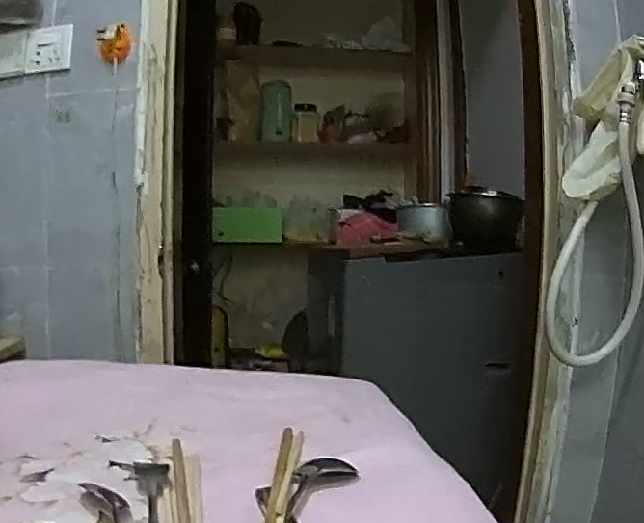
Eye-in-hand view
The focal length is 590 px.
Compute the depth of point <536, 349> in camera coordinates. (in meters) 1.053 meters
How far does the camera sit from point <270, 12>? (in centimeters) 224.8 centimeters
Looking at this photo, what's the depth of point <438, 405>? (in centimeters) 136.5 centimeters
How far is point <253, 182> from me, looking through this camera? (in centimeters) 227.0 centimeters
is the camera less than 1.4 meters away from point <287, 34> nope
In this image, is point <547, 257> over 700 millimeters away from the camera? yep
